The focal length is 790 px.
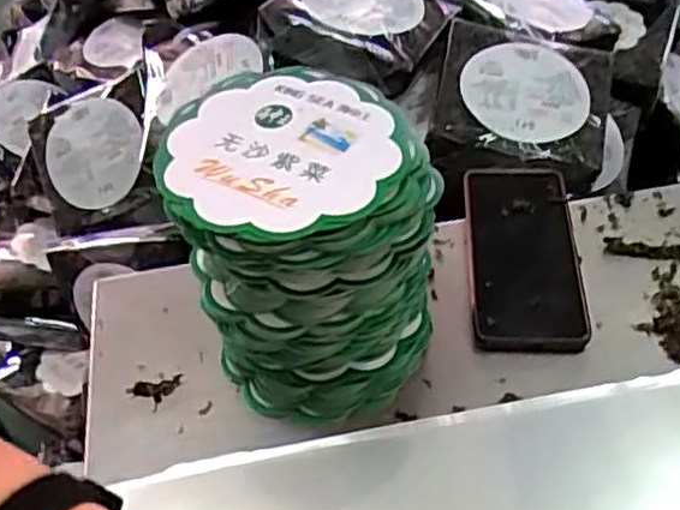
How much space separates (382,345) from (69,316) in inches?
29.07

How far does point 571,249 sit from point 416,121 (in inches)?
16.69

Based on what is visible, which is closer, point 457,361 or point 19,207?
point 457,361

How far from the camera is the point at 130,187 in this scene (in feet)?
3.340

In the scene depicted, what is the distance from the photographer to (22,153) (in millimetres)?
1146

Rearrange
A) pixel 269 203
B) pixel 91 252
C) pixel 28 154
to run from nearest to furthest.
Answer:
pixel 269 203 < pixel 91 252 < pixel 28 154

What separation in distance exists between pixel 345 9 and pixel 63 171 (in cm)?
42.9

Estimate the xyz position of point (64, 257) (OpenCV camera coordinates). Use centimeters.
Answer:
(-35.5, 0.3, 102.6)

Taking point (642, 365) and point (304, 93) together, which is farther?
point (642, 365)

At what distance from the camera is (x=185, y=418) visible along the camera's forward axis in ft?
1.666

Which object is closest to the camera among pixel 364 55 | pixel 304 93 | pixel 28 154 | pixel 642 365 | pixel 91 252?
pixel 304 93

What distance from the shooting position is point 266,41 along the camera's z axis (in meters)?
0.931

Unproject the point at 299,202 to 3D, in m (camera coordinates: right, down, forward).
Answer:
(-0.021, -0.027, 0.410)

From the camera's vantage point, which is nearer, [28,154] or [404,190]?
[404,190]

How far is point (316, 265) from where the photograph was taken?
0.412 m

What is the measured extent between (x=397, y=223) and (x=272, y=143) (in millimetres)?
85

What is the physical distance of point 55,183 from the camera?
3.489 feet

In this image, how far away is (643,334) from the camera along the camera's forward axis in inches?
20.81

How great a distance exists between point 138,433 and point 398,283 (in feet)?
0.631

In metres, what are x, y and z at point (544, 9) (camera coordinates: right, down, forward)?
(0.292, -0.352, 1.129)

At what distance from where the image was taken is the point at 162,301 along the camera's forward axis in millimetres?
586

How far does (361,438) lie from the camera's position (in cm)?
48.0

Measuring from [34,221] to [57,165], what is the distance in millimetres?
144
